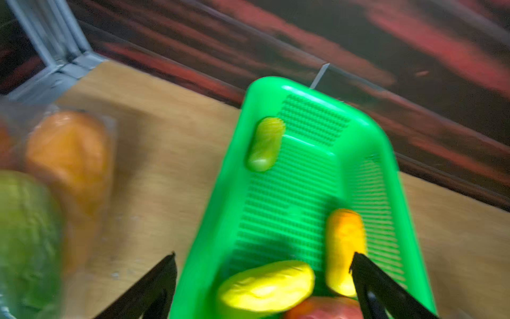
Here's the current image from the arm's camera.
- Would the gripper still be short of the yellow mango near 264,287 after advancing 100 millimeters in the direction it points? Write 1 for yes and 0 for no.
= 0
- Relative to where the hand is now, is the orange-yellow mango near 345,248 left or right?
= right
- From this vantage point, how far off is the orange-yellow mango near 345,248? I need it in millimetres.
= 243
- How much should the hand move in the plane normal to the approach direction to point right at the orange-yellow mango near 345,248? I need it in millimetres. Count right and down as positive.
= [+114, +121]
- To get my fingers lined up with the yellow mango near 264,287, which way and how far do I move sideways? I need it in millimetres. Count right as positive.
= +4
